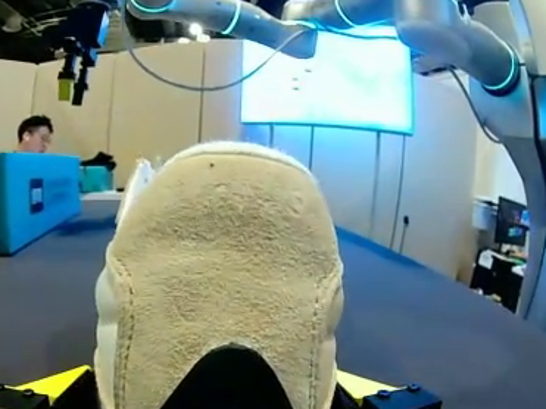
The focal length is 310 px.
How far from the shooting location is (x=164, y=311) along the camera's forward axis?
0.195ft

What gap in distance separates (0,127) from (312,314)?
2.910 metres

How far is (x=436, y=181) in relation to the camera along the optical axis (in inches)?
97.57

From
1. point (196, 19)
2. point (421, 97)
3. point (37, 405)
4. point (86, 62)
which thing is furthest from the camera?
point (421, 97)

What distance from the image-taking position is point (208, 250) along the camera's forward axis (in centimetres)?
6.5

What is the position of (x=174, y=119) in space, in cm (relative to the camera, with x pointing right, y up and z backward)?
(-71.7, 66.1, -222.6)

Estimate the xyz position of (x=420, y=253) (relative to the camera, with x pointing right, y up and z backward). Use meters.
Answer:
(1.319, -0.376, -2.519)

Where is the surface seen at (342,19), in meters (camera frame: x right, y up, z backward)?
(0.176, 0.419, -0.607)

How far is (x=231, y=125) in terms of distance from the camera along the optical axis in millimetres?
2222

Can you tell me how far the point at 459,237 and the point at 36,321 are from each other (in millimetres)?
3093

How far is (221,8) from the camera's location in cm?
60.6

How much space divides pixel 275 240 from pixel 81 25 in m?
0.543

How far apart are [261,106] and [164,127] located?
82.1 cm

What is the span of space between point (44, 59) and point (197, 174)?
5891mm

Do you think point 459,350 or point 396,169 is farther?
point 396,169

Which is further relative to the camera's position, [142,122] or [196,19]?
[142,122]

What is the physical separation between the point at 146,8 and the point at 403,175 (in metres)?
2.338

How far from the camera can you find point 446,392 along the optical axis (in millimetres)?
159

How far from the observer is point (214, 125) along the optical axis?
2226 millimetres

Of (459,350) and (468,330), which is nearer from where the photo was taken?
(459,350)

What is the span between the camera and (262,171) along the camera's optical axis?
70 mm

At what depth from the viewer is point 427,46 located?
43.5cm

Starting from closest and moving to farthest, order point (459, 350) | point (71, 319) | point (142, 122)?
point (71, 319) < point (459, 350) < point (142, 122)
